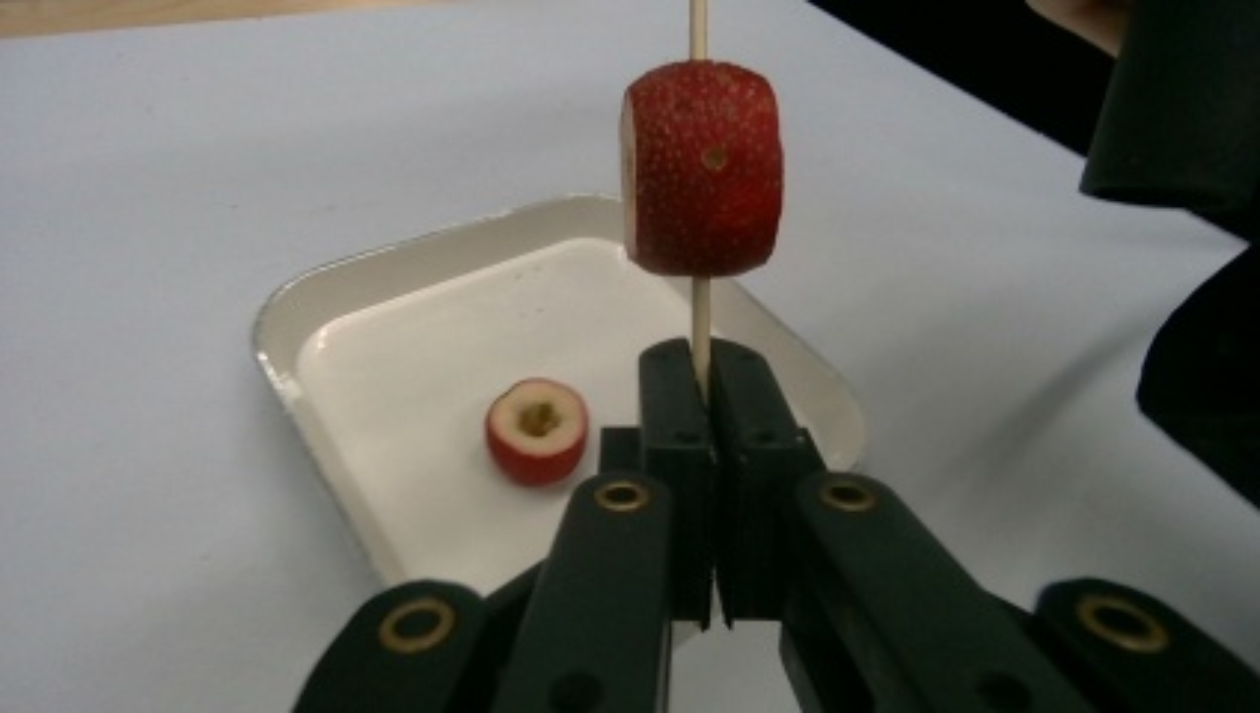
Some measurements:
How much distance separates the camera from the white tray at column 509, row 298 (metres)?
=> 0.236 m
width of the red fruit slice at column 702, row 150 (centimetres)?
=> 2.2 cm
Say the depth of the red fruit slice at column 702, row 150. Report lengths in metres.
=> 0.085 m
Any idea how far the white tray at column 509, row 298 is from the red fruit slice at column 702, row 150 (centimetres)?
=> 16.0 cm
